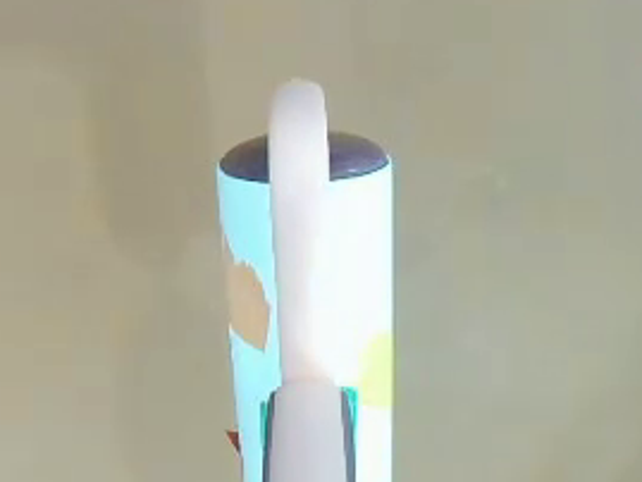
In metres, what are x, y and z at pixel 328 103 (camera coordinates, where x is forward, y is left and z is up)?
(0.357, -0.003, 0.057)

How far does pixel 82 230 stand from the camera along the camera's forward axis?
0.312m

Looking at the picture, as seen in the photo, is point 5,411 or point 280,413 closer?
point 280,413

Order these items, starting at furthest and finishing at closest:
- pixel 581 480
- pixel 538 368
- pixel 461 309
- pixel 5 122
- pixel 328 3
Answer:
pixel 581 480 > pixel 538 368 > pixel 461 309 > pixel 328 3 > pixel 5 122

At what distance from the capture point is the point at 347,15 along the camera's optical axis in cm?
35.4

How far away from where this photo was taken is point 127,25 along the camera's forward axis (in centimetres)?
30.6

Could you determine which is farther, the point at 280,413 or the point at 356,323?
the point at 356,323

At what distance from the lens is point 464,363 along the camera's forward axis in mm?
429

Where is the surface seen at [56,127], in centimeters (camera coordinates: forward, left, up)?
(29.9, 9.4, 4.2)

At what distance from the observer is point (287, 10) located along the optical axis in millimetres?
339

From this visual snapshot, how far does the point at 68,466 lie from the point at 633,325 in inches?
13.48

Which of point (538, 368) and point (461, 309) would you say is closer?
point (461, 309)

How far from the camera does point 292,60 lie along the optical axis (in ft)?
1.129

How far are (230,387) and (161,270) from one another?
62 mm

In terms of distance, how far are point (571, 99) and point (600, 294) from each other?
11.7 centimetres

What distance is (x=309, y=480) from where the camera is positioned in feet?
0.455

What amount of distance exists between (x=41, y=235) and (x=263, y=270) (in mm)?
158

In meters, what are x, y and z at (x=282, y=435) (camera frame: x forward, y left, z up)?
(0.151, 0.007, -0.034)

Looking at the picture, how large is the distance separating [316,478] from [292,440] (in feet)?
0.039

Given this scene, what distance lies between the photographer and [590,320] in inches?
18.83

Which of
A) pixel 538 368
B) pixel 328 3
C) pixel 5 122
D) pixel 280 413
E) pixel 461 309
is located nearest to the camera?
pixel 280 413

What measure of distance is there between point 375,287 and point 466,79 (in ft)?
0.766

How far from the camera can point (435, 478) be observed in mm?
437
